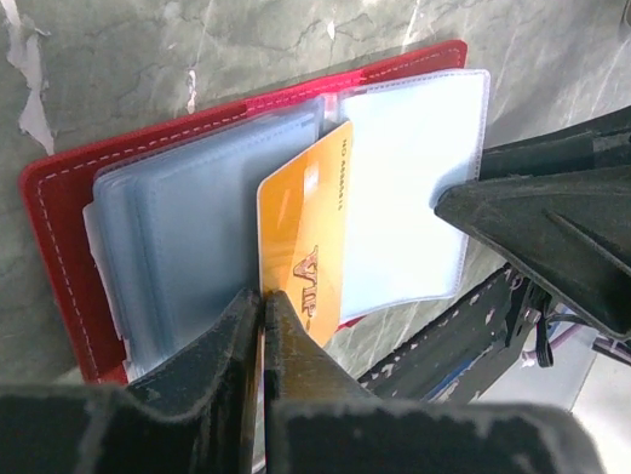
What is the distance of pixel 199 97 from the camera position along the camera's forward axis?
12.7cm

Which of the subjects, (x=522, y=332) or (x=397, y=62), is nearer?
(x=397, y=62)

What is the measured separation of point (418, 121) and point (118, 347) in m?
0.12

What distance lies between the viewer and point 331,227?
0.17 meters

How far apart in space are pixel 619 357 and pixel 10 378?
0.76 m

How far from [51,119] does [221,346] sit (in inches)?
2.27

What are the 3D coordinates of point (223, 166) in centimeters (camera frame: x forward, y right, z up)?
(12.5, -2.2, 1.7)

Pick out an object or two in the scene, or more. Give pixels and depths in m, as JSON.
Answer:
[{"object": "card holder", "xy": [59, 234], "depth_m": 0.112}, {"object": "credit card", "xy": [307, 228], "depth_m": 0.157}]

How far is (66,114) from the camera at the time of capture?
105 millimetres

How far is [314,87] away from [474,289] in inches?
8.31

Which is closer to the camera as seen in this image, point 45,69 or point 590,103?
point 45,69

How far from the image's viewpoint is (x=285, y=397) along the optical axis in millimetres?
76

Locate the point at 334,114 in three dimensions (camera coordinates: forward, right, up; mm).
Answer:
(157, 6, 37)

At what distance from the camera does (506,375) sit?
44.8 cm

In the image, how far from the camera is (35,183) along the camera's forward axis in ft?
0.34

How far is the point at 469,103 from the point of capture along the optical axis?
0.18 m

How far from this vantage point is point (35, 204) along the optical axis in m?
0.11

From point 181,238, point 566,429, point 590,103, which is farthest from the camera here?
point 590,103
